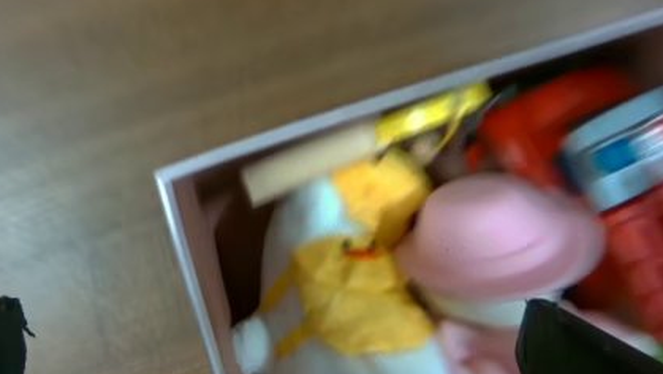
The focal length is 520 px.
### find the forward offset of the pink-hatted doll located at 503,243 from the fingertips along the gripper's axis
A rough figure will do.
6 centimetres

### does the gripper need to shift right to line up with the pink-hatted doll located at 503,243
yes

